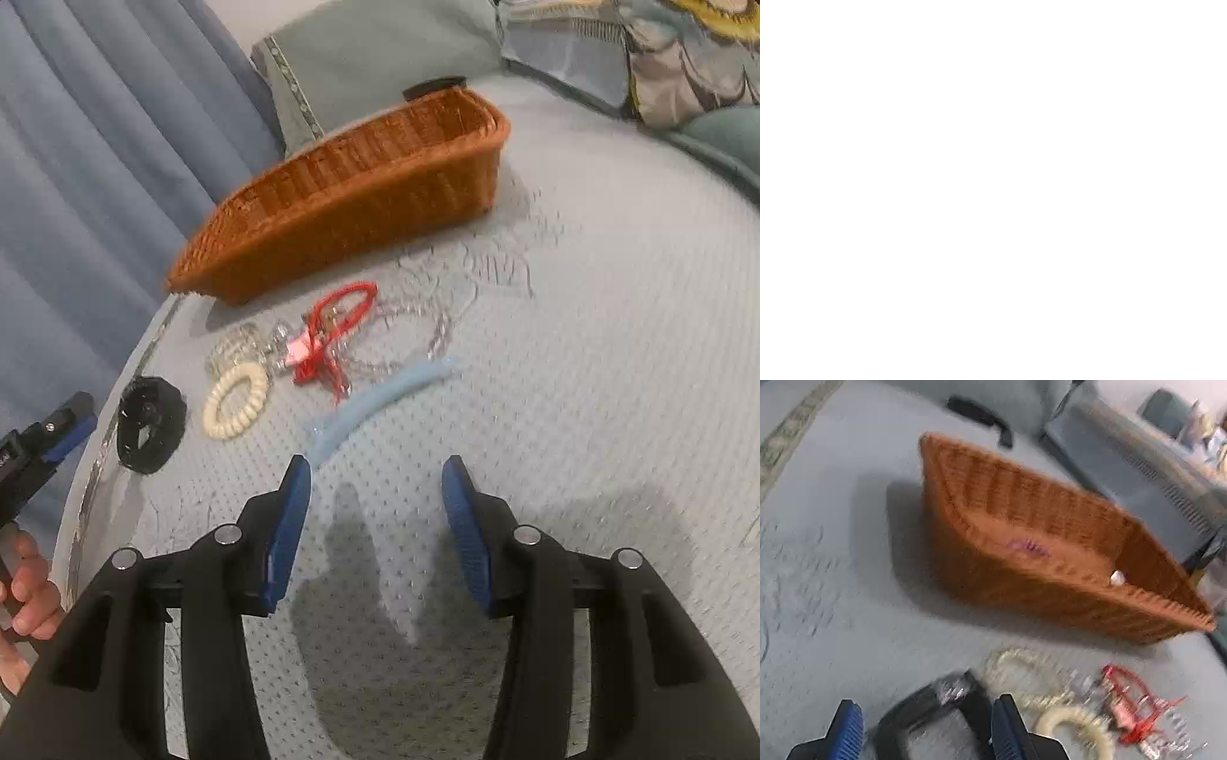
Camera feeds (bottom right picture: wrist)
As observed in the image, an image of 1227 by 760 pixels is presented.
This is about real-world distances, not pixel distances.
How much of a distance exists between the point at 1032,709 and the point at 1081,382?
122.7cm

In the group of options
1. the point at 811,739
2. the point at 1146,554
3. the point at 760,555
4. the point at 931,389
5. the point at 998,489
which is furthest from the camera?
the point at 931,389

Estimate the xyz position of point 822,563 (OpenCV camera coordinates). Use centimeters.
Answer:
(-10.9, -0.6, 23.5)

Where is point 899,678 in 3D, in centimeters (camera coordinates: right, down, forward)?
(-4.8, 5.6, 19.2)

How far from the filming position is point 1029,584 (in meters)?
0.25

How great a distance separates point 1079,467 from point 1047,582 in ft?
2.67

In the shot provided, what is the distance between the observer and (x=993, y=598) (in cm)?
26.5

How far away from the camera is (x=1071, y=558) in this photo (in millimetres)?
404

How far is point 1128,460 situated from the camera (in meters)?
0.85

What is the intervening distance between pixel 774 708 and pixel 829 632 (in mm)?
58

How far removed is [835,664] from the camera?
0.18 m

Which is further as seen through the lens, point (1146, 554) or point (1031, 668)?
point (1146, 554)

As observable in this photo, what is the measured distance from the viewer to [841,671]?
17.8cm

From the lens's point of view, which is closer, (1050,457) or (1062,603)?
(1062,603)

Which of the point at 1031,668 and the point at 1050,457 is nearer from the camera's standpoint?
the point at 1031,668

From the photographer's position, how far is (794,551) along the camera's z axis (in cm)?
23.1

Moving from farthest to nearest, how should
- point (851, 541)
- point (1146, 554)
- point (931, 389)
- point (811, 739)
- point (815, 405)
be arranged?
1. point (931, 389)
2. point (815, 405)
3. point (1146, 554)
4. point (851, 541)
5. point (811, 739)

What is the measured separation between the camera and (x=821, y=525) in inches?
10.56

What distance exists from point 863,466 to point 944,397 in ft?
2.50

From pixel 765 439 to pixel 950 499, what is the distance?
0.26m

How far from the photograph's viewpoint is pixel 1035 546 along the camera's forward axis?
384mm

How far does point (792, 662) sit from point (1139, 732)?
22.0 centimetres

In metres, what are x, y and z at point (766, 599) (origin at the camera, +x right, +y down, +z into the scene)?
(-0.124, 0.014, 0.189)
